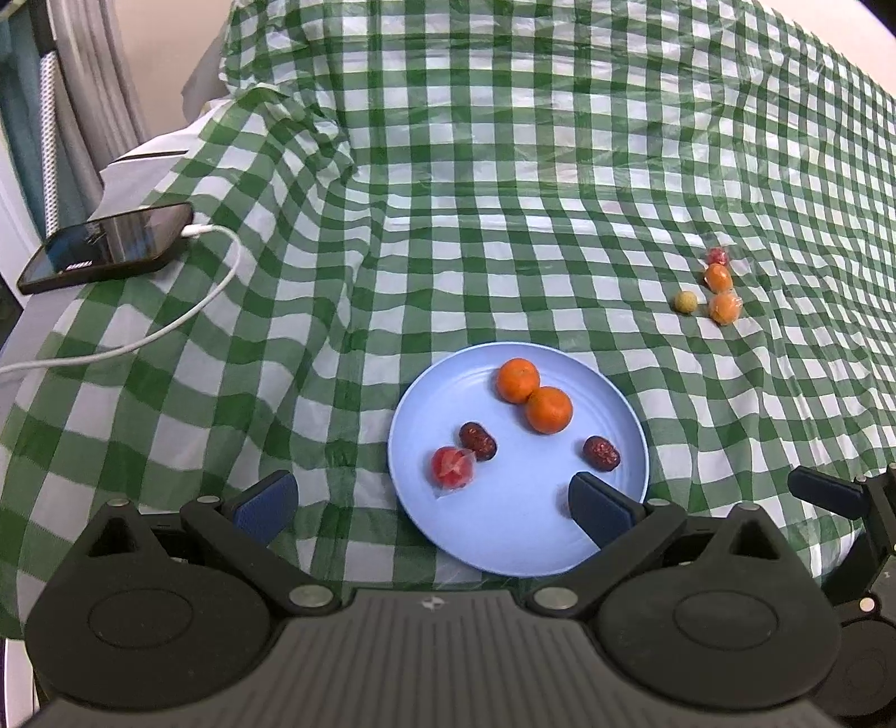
Trimming the image from the bottom edge upward, which of the black phone or the wrapped red fruit at [451, 468] stays visible longer?
the black phone

Reading the picture downward from its upper edge, which comes last, the small yellow fruit at [686, 303] or the wrapped red fruit at [451, 468]?
the wrapped red fruit

Which side of the photo is the black phone on, left or right?
left

In photo terms, if a rope tied to the black phone is pulled rightwards, does the black phone move away from the centre or toward the centre?
toward the centre

Suppose a toss meant for the wrapped red fruit at [451, 468] hit the small yellow fruit at [686, 303] instead. Did it go wide to the left or right of the target, as seen by the camera?
right

If this photo were flipped top-to-bottom, which side of the wrapped red fruit at [451, 468] would the small red fruit at [717, 256] be on: left or right?
right

